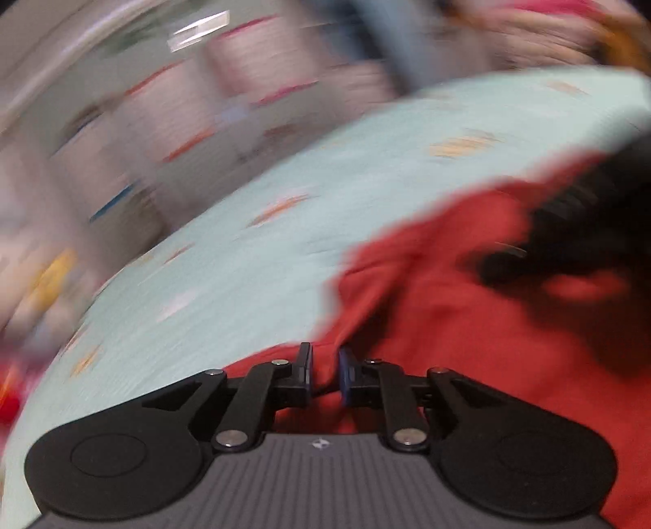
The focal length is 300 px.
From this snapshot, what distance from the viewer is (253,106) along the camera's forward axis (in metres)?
1.76

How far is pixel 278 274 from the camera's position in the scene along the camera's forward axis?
30.5cm

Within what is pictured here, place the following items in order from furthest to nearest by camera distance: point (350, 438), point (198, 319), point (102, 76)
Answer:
1. point (102, 76)
2. point (198, 319)
3. point (350, 438)

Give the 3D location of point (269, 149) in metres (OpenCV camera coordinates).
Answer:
(-0.340, -0.860, 1.907)

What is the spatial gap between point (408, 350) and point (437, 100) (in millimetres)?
1078

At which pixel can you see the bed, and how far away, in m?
(252, 265), 0.362 m

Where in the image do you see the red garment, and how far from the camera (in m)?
(467, 333), 0.134 m

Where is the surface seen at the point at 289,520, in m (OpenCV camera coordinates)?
(-0.006, 0.045, 0.042)

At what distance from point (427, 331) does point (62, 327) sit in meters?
0.98

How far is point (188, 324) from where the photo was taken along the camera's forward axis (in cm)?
30.5

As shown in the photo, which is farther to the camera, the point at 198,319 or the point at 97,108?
the point at 97,108

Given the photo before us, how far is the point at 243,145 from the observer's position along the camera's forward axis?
184.7cm

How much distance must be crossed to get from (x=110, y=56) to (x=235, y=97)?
102.3 cm

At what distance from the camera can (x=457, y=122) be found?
1.749ft

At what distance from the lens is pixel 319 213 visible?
1.329 ft

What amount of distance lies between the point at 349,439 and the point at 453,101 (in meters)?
1.00

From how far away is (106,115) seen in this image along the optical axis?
4.722 ft

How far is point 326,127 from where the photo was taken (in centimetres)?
195.2

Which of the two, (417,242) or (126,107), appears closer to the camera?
(417,242)
